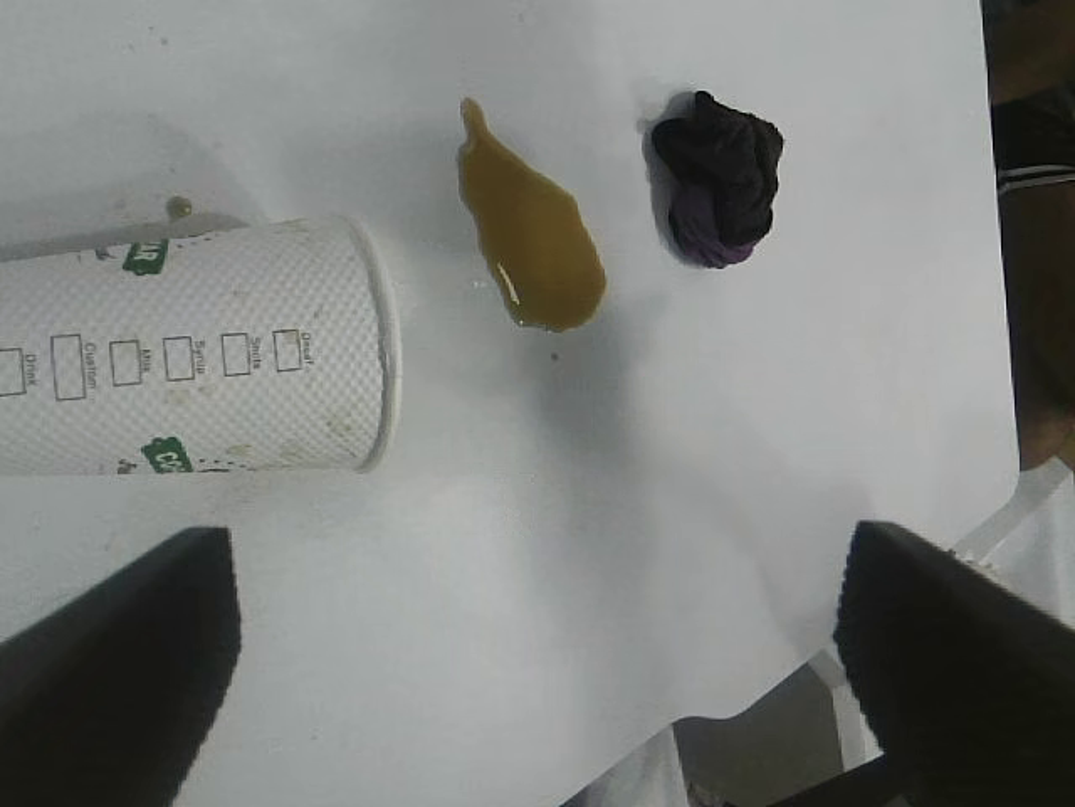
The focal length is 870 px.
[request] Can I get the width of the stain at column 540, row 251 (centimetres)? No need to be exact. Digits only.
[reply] 5
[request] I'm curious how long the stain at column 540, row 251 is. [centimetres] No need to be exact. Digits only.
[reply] 11
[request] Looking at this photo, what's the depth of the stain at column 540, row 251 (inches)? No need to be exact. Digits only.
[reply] 15
